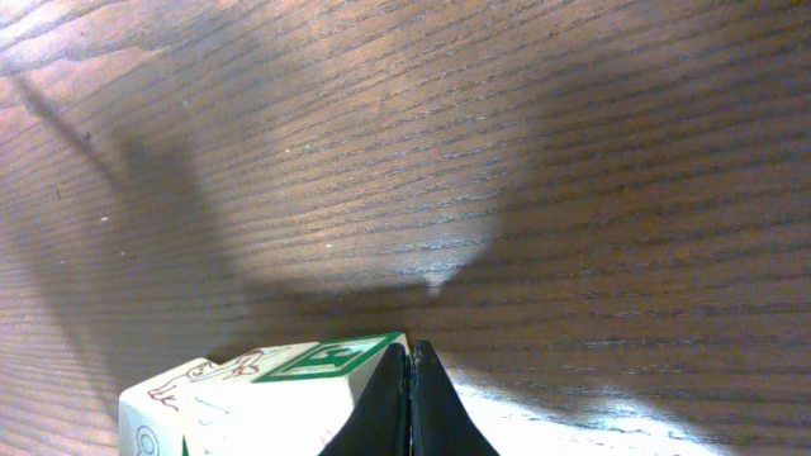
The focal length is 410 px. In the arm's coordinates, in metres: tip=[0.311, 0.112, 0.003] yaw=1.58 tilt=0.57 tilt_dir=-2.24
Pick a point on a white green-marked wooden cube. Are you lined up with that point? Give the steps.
White green-marked wooden cube: pixel (317, 362)
Where the gripper would land: (425, 355)
Offset right in the picture ≈ -0.021 m
Offset up in the picture ≈ 0.001 m
Picture right, in the arm's axes = (cos(yaw), sin(yaw)) = (cos(1.58), sin(1.58)) = (-0.009, 1.000)
Picture up, in the arm's axes = (-sin(yaw), cos(yaw)) = (-1.000, -0.009)
Move = offset right · picture right + offset up · picture up = -0.021 · (-0.009, 1.000) + 0.001 · (-1.000, -0.009) = (-0.001, -0.021) m
New position = tip + move = (0.311, 0.112) + (-0.001, -0.021) = (0.310, 0.091) m
Length of the move = √((-0.001)² + (-0.021)²) = 0.021 m
Lined up (within 0.02 m)? 0.021 ≥ 0.02, so no
